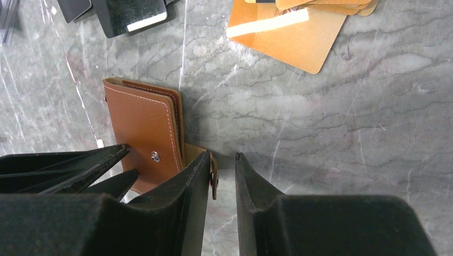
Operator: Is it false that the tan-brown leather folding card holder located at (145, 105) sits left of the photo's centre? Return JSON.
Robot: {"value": "no"}
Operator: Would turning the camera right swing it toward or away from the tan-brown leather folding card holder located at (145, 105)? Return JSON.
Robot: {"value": "away from"}
